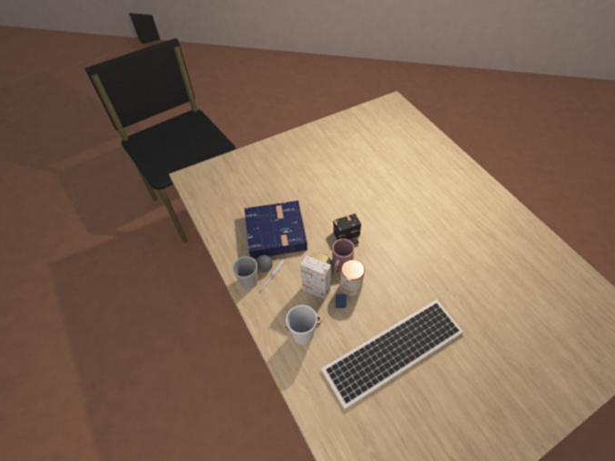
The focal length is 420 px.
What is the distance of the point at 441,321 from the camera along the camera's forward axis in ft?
4.223

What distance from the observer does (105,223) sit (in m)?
2.454

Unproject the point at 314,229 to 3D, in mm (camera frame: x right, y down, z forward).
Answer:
(27, -5, 1540)

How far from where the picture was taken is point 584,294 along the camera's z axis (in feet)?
4.391

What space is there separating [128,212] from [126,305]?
1.970 ft

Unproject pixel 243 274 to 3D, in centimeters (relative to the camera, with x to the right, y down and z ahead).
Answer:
(-20.8, 14.7, 141.6)

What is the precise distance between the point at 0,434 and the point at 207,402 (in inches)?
32.23

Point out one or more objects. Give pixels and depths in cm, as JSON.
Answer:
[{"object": "mug", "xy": [341, 250], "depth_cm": 145.3}, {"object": "cup", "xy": [302, 324], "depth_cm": 130.5}, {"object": "ball", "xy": [264, 263], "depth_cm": 139.7}]

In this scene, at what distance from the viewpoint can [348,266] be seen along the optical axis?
4.301ft

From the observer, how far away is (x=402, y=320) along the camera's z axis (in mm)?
1299

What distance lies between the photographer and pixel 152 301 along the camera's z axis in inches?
84.69

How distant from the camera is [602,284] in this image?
1.358 m

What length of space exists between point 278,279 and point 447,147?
0.946 m

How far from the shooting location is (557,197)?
8.098 ft

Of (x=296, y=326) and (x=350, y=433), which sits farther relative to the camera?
(x=296, y=326)

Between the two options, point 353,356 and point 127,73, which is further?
point 127,73

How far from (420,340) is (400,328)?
0.069 metres

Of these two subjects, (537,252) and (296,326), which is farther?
(537,252)
